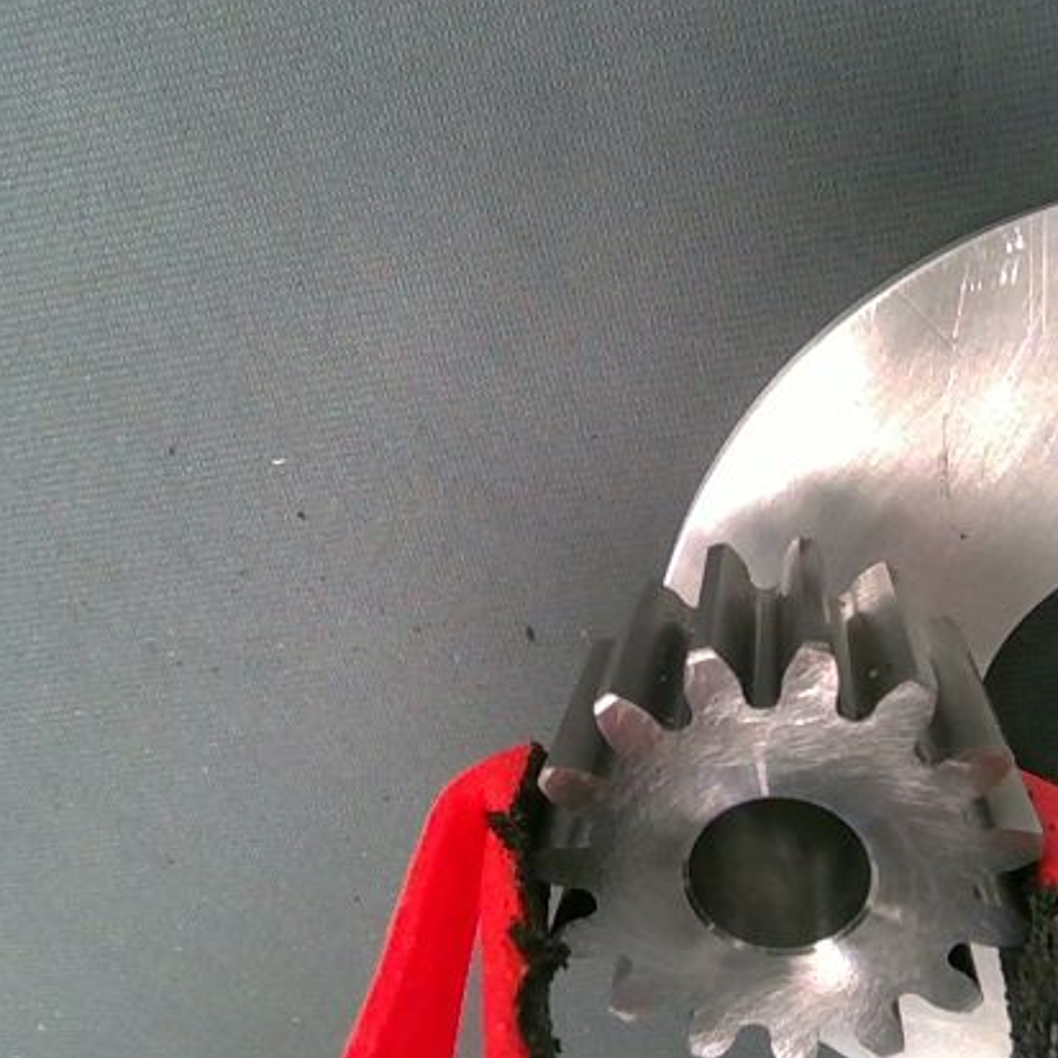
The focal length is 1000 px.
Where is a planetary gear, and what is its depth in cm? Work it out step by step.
Pixel: (787, 854)
Edge pixels: (688, 606), (876, 1055)
Apparent span = √((876 − 688)² + (1055 − 606)²) = 487 px
Actual span ≈ 4.3 cm
Depth = focal length × actual span / apparent span = 1000 × 4.3 / 487 = 8.8 cm
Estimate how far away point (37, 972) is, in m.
0.16
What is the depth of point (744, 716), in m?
0.08
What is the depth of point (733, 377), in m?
0.12
